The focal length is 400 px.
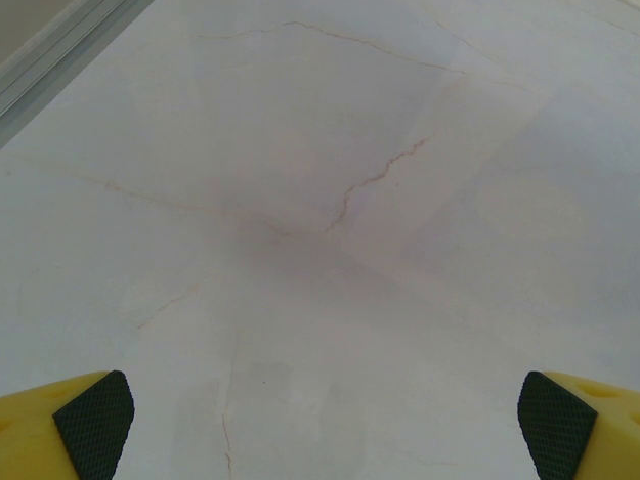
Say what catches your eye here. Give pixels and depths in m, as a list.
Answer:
- metal rail (52,48): 0.262 m

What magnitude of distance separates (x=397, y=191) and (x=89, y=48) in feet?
0.71

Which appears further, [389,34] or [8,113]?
[389,34]

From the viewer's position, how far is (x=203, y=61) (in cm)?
25.8

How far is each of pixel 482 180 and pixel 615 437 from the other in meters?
0.21

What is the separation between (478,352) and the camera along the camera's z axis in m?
0.22

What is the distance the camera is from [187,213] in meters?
0.22

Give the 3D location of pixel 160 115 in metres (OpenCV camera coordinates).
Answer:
(-0.096, -0.075, 0.240)

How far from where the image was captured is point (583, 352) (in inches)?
8.83

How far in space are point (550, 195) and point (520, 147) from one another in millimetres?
37

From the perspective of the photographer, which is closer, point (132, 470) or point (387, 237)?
point (132, 470)

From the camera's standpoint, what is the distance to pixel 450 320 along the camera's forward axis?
8.66 inches

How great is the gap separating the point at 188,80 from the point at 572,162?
0.26 meters

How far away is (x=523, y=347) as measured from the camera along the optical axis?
221 millimetres

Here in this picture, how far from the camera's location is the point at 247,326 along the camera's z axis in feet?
0.67

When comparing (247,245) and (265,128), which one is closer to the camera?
(247,245)

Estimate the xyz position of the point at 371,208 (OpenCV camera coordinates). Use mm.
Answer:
(30, -19, 237)

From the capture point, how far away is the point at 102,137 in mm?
230
